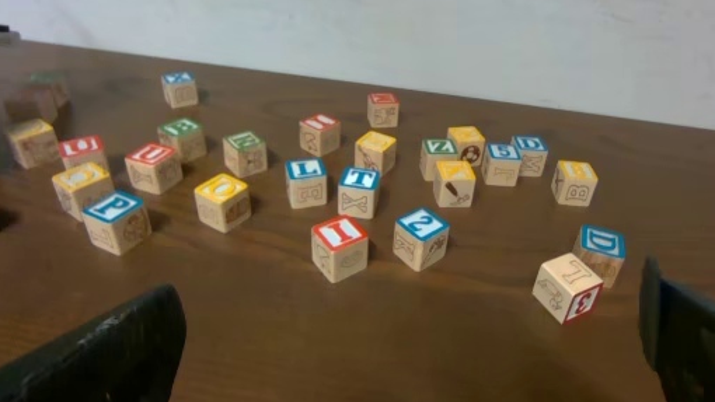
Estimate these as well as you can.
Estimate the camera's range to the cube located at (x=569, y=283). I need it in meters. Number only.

0.297

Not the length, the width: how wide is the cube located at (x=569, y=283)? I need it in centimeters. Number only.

4.4

